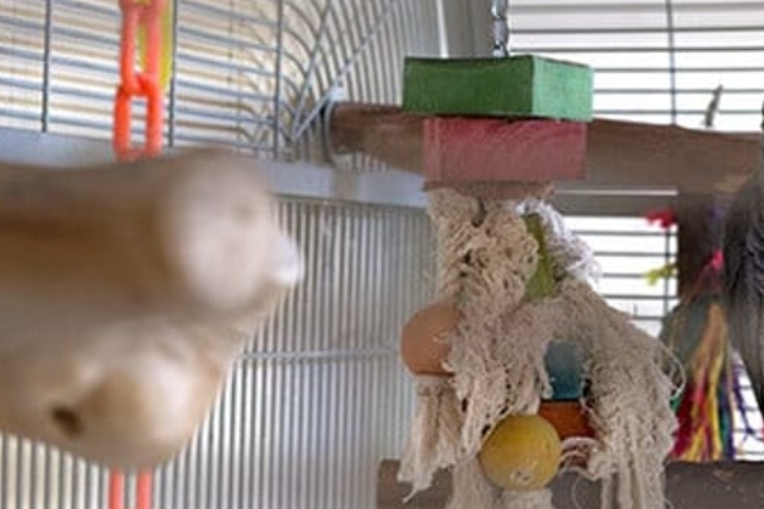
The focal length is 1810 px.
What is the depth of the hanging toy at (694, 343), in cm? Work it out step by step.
Edges: (685, 193), (707, 461)
True size ≈ 26.0 cm
Apparent size = √((707 - 685)² + (461 - 193)²) = 269 px
Depth = focal length · true size / apparent size = 1810 · 26.0 / 269 = 174.9 cm
